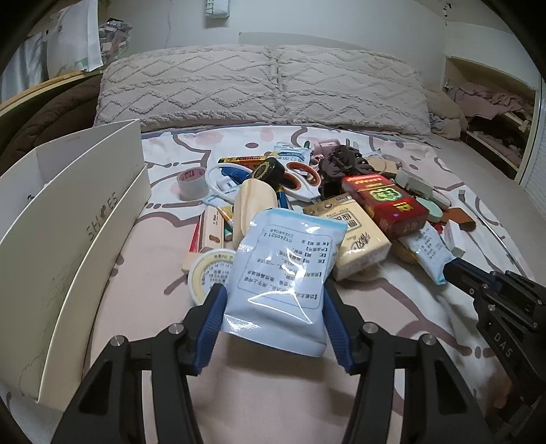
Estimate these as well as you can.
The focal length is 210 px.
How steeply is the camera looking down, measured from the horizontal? Approx. 40 degrees.
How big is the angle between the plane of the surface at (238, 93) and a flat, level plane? Approx. 50 degrees.
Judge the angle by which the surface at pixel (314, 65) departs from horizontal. Approx. 54 degrees.
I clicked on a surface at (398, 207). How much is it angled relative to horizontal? Approx. 6 degrees.
